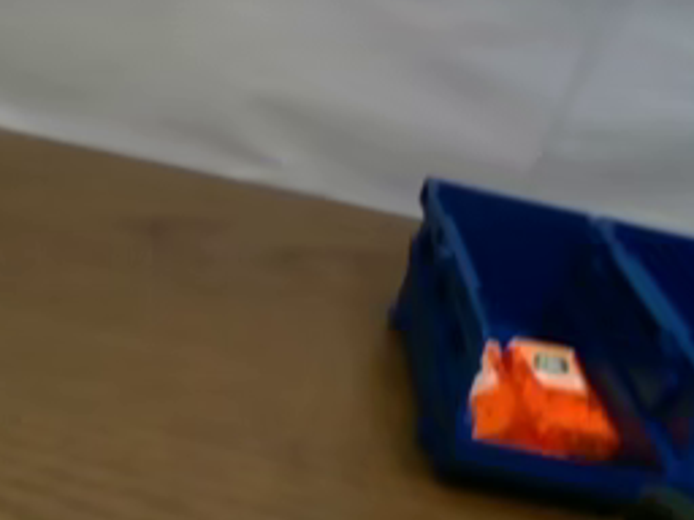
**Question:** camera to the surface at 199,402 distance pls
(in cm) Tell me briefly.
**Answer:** The surface at 199,402 lies at roughly 41.1 centimeters from the camera.

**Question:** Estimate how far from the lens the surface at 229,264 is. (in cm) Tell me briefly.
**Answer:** Relative to the camera, the surface at 229,264 sits at a depth of 53.1 centimeters.

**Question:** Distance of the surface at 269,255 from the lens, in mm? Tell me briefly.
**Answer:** From where the picture was taken, the surface at 269,255 is about 552 millimeters away.

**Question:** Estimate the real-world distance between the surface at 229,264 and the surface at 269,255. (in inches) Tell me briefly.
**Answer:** The straight-line distance between the surface at 229,264 and the surface at 269,255 is 1.2 inches.

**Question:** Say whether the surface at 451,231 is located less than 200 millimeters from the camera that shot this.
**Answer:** No

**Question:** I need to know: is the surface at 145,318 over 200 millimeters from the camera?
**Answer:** Yes

